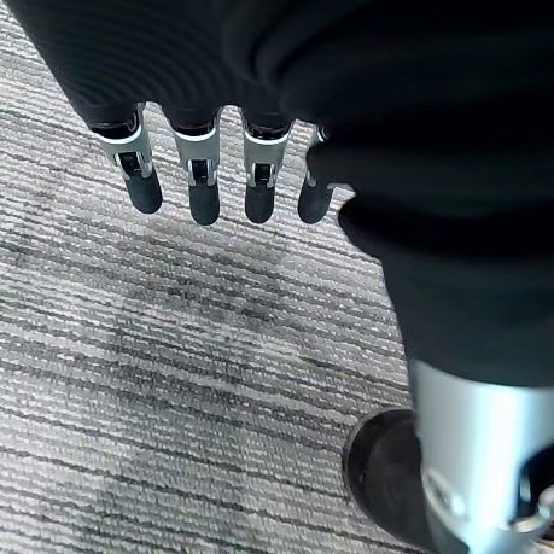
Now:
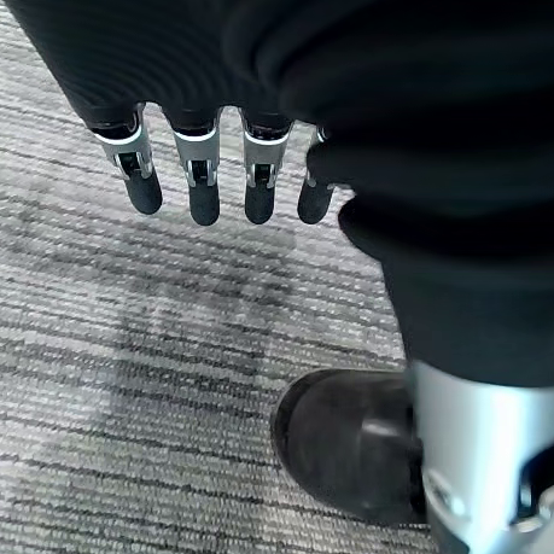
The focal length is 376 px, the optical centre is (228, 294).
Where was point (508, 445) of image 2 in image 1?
on the gripper
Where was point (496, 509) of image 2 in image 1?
on the gripper
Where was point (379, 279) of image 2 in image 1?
hidden
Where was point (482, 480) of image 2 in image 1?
on the gripper
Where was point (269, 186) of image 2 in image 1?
on the gripper
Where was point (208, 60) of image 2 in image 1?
on the gripper
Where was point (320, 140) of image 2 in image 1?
on the gripper
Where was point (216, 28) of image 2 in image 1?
on the gripper
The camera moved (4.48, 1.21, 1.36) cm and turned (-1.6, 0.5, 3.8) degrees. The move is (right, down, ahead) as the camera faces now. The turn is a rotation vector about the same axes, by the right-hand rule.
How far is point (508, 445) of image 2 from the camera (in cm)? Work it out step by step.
In image 1: it moves with the camera, so can't triangulate
Depth by eye ~ 7.2 cm
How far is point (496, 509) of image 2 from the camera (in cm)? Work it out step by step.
In image 1: it moves with the camera, so can't triangulate
Depth by eye ~ 7.9 cm
